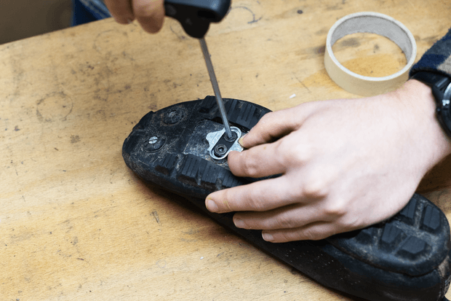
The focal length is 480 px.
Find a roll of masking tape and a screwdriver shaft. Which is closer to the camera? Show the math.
Roll of masking tape: at (372, 28), depth: about 52.6 cm
Screwdriver shaft: at (215, 87), depth: about 39.4 cm
Depths: 39.4 < 52.6
Answer: screwdriver shaft
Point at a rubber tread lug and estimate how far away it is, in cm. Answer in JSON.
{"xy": [430, 219], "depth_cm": 36.7}
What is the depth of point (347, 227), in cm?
35.9
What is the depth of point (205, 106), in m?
0.45
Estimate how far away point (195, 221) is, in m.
0.45
